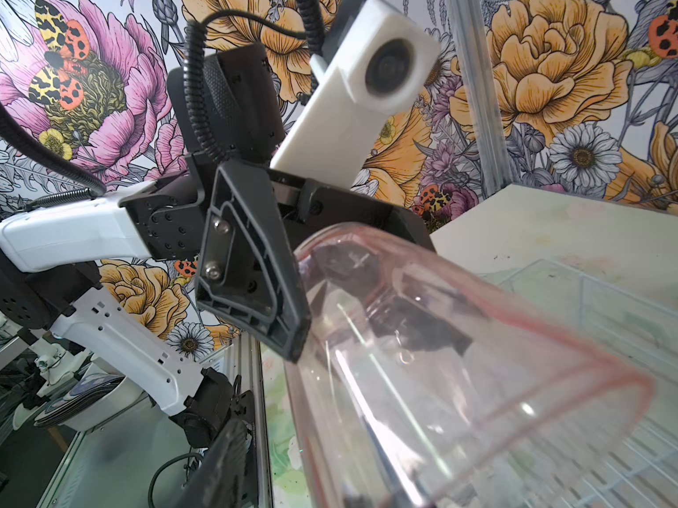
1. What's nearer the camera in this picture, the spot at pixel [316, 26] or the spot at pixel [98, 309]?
the spot at pixel [316, 26]
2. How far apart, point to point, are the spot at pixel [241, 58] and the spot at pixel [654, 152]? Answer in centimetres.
63.4 cm
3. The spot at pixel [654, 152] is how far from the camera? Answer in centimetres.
52.4 cm
